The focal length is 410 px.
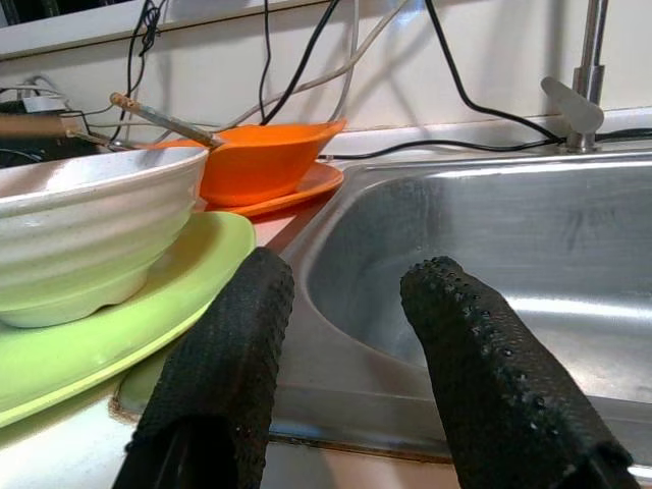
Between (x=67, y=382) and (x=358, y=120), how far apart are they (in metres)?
0.506

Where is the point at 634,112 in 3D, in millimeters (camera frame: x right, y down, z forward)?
(367, -151, 477)

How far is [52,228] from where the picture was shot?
0.470 ft

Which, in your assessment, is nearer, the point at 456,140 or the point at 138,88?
the point at 456,140

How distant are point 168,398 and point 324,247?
238mm

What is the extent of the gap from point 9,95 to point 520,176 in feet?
2.583

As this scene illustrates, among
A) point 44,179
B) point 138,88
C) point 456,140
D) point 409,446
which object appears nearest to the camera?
point 409,446

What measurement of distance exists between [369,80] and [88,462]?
1.711 feet

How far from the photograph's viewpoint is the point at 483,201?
17.95 inches

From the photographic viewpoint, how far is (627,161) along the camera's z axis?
41.3cm

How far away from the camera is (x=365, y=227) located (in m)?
0.398

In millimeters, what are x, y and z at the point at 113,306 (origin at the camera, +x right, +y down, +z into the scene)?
(-102, 32, 197)

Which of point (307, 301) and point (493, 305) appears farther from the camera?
point (307, 301)

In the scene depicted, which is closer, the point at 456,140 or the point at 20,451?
the point at 20,451

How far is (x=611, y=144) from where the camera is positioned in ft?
1.575

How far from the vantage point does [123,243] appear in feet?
0.562

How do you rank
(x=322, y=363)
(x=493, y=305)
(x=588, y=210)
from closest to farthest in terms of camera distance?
(x=493, y=305) → (x=322, y=363) → (x=588, y=210)

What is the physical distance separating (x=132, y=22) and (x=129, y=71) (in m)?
0.072

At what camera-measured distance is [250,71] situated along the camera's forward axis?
1.853 feet

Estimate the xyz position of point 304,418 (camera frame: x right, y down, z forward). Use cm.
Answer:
(-0.6, 5.5, 12.6)

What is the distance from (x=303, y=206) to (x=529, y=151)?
0.312 m

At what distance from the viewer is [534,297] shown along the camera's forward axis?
47.5 cm

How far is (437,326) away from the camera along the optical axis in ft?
0.278
